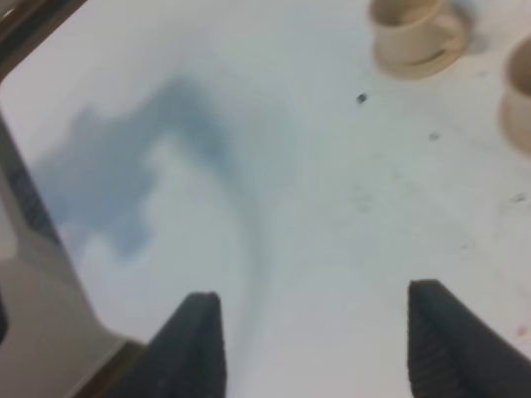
Measured sideways from the fingers, the position of the handle at column 449, row 23 is 11.2 cm right.
Viewed through the wrist-mounted camera, the handle at column 449, row 23 is displaced vertically from the gripper's boresight by 0.4 cm up.
From the viewpoint of this photo, the handle at column 449, row 23 is 39.6 cm away.
